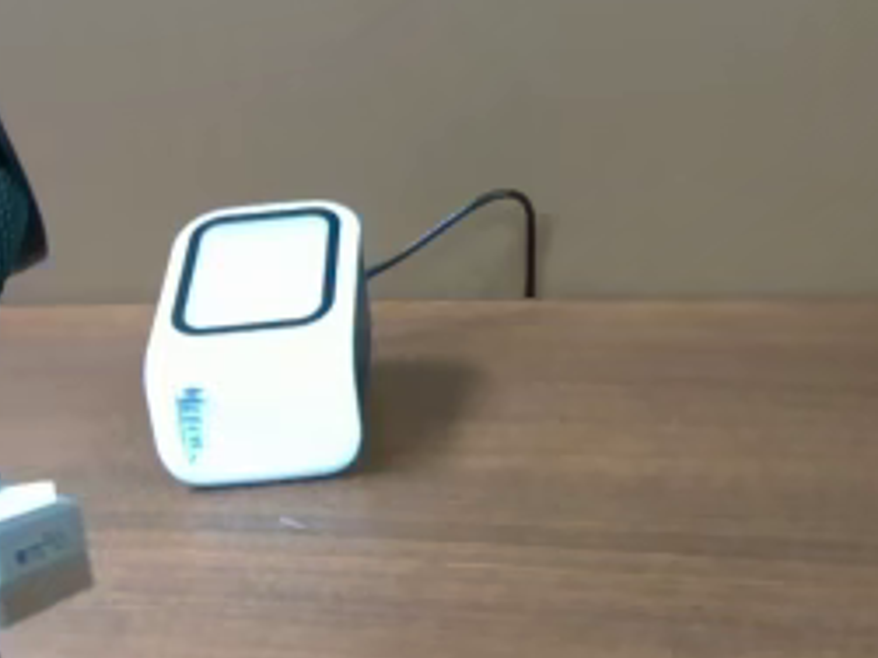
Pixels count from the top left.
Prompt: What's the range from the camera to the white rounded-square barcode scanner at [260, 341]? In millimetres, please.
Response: 482 millimetres

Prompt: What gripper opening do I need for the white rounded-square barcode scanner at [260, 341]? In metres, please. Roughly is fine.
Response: 0.09 metres

